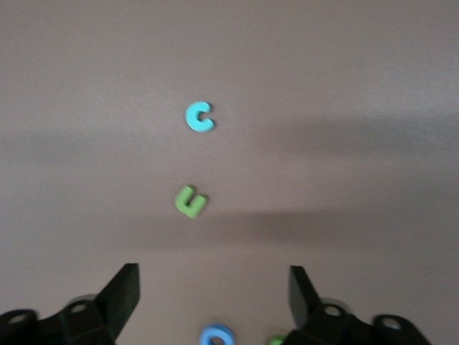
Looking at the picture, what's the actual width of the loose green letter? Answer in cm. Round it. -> 3 centimetres
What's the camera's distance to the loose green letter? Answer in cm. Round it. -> 26 centimetres
